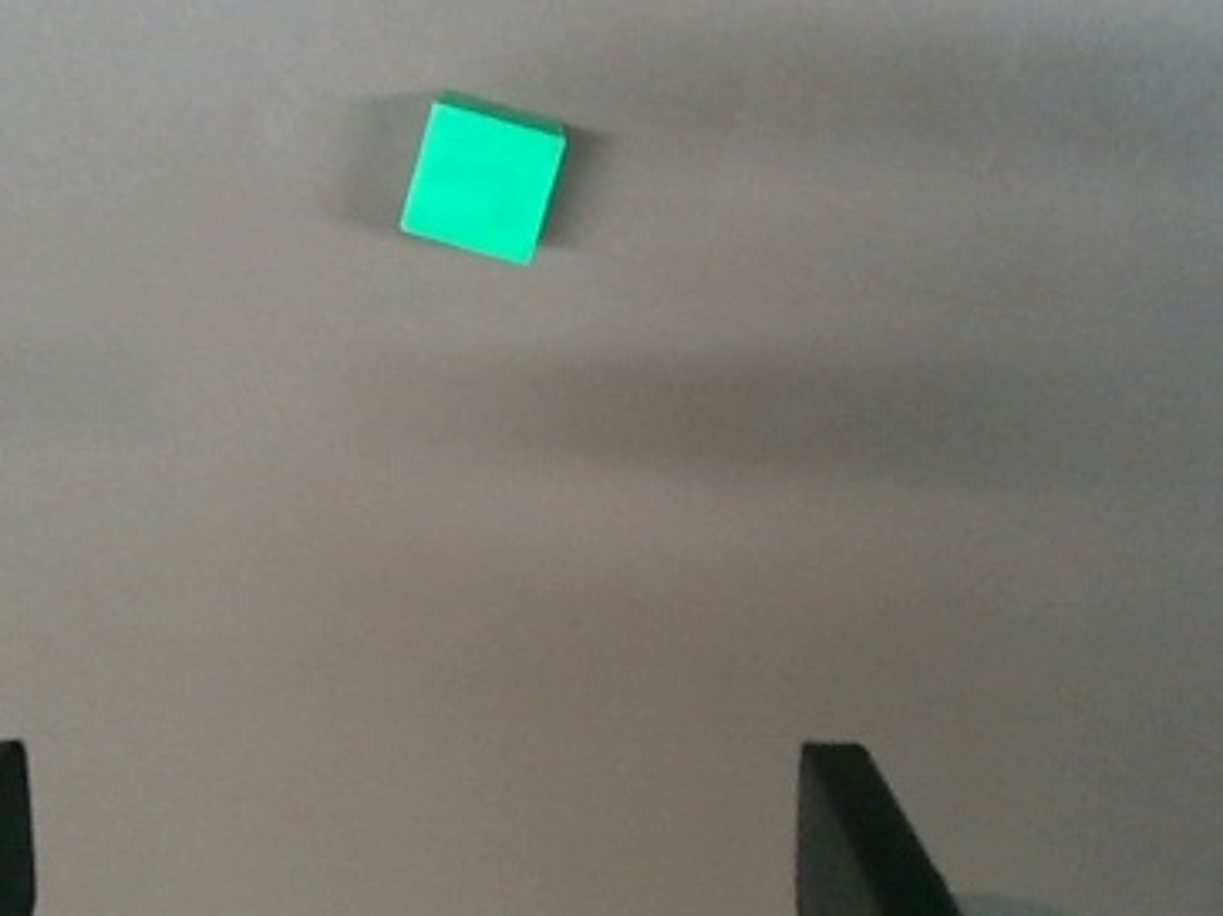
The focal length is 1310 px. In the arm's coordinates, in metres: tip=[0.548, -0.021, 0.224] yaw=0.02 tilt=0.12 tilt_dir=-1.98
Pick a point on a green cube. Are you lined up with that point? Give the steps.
Green cube: pixel (483, 176)
Where the gripper would land: (502, 392)
Offset right in the image ≈ -0.003 m
Offset up in the image ≈ 0.066 m
Image right, in the arm's axes = (cos(yaw), sin(yaw)) = (cos(0.02), sin(0.02)) = (1.000, 0.020)
Image up, in the arm's axes = (-sin(yaw), cos(yaw)) = (-0.020, 1.000)
Move = offset right * image right + offset up * image up = -0.003 * (1.000, 0.020) + 0.066 * (-0.020, 1.000) = (-0.004, 0.066) m
Goal = tip + move = (0.548, -0.021) + (-0.004, 0.066) = (0.544, 0.045) m
Distance to move = sqrt((-0.004)^2 + 0.066^2) = 0.066 m
Lined up (within 0.02 m)? 0.066 >= 0.02, so no
